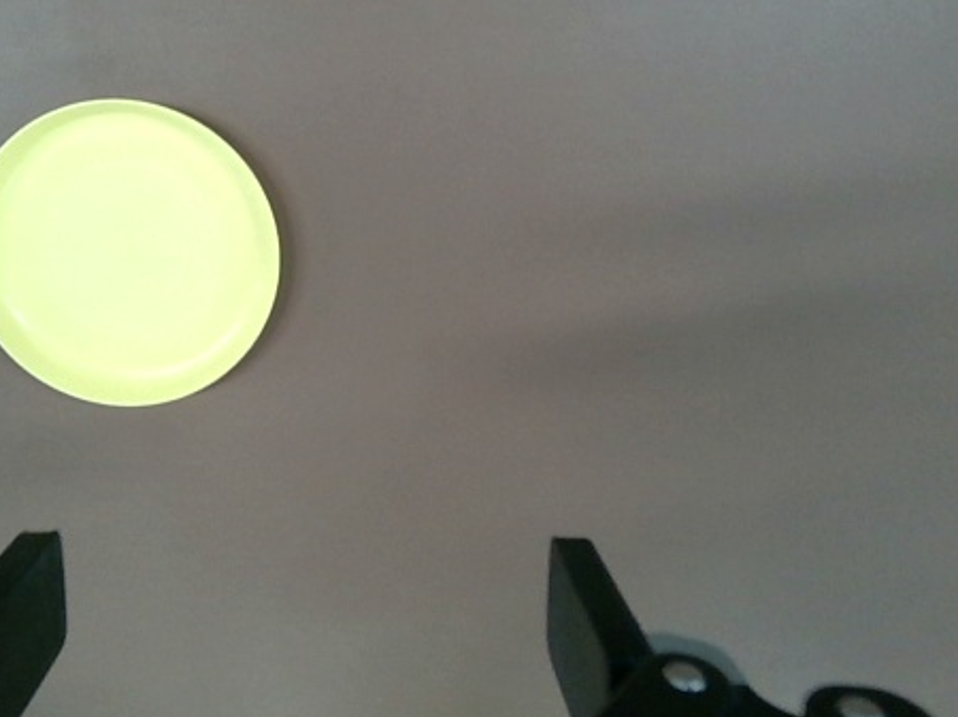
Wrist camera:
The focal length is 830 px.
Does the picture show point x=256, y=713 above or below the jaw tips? below
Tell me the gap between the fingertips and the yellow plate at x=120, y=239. roughly 0.368 m
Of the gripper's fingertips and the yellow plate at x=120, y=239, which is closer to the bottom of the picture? the gripper's fingertips
